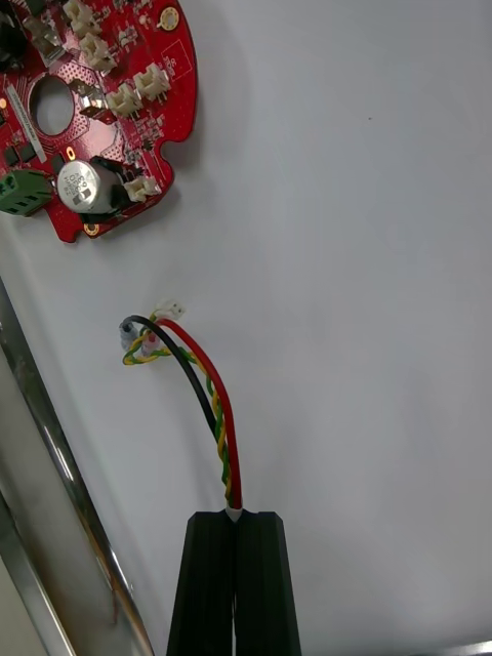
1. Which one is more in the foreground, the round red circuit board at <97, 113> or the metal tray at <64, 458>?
The round red circuit board
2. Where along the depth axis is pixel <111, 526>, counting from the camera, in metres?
About 0.170 metres
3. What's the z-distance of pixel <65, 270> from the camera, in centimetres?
About 15.4 centimetres
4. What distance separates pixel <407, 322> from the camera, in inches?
About 5.6 inches
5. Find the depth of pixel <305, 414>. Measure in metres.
About 0.152 metres
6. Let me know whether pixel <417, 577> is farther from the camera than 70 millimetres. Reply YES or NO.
YES
